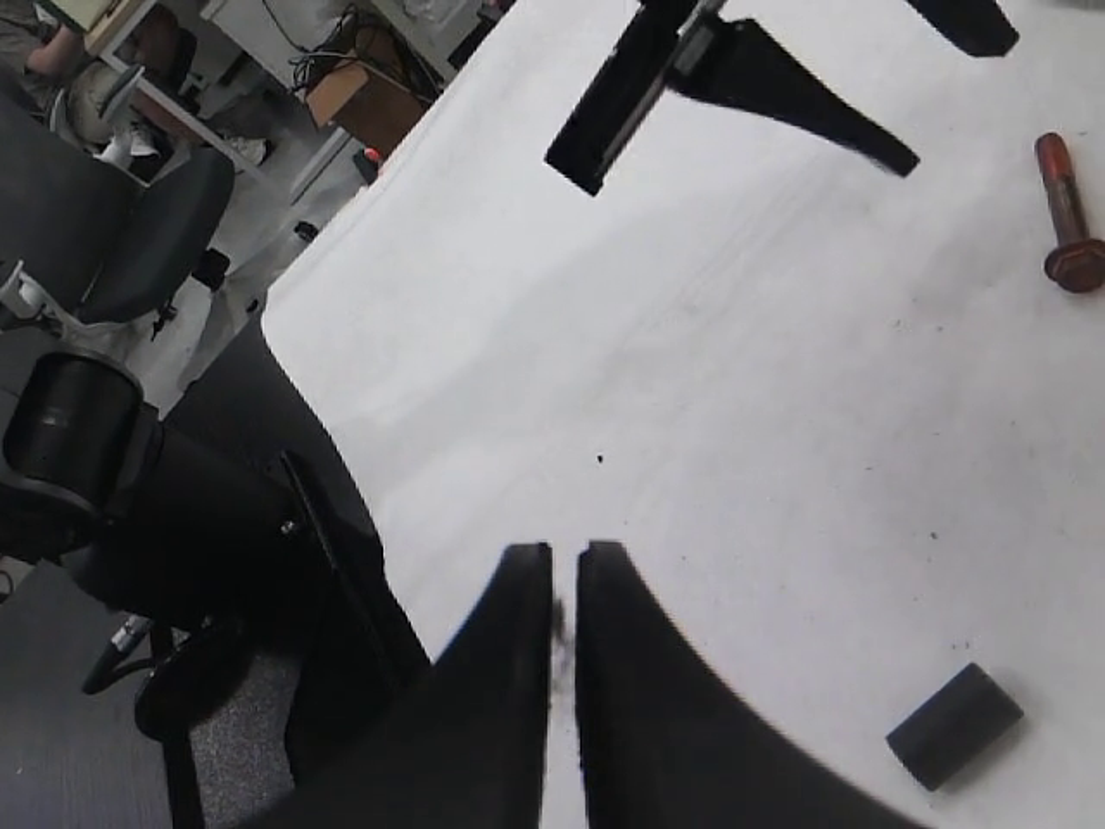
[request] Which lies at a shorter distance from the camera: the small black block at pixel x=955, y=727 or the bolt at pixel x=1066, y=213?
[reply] The small black block.
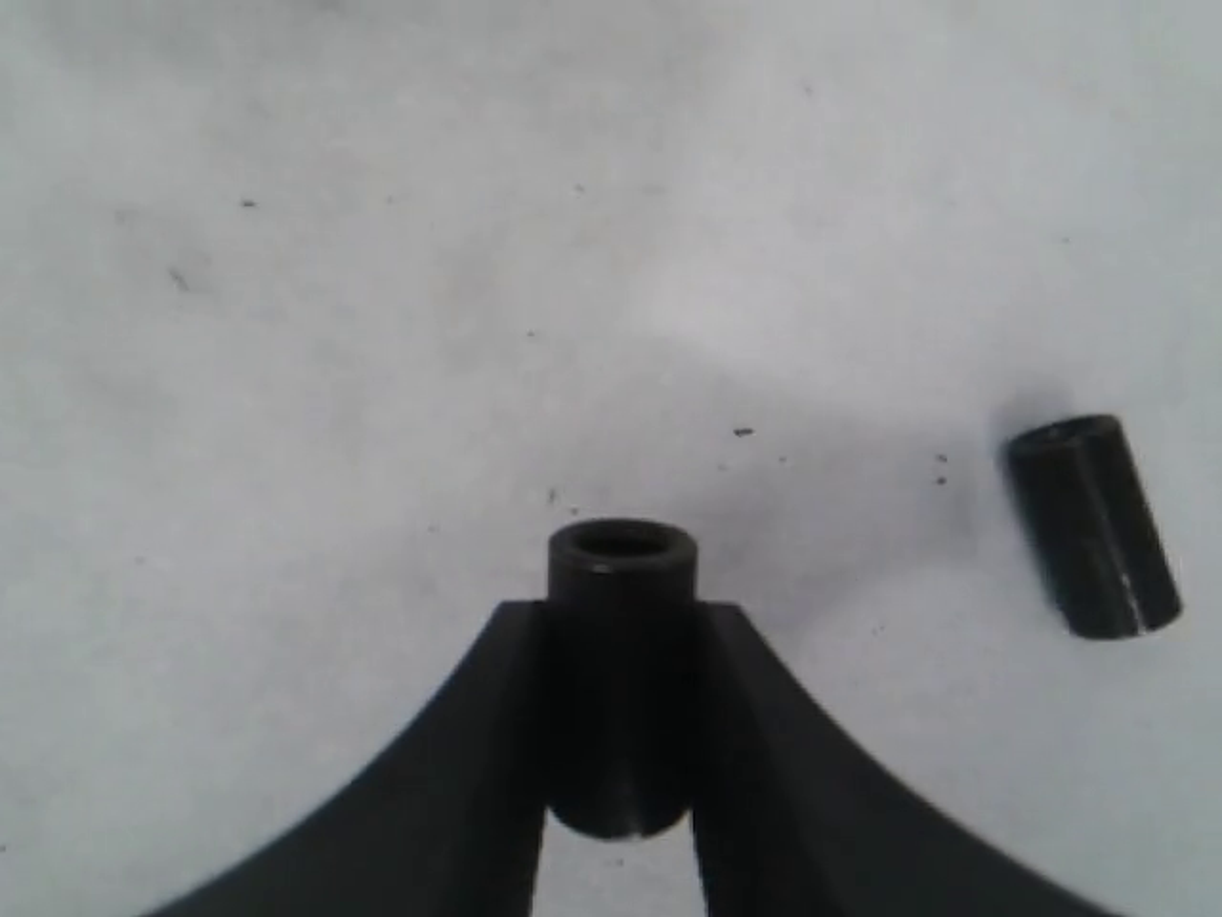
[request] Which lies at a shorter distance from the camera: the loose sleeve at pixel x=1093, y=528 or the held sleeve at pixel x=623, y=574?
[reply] The held sleeve.
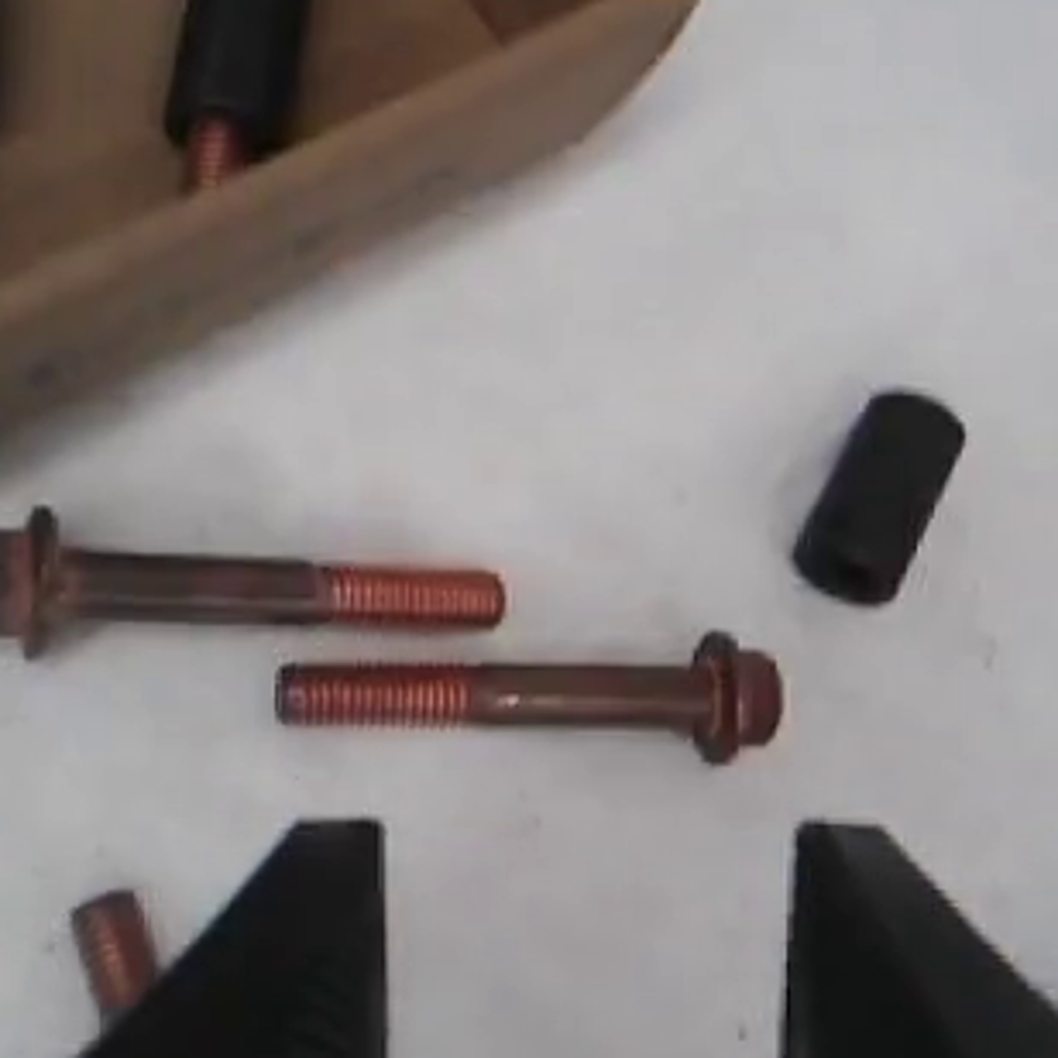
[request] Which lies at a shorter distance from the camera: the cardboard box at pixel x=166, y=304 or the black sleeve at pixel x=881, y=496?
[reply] The cardboard box.
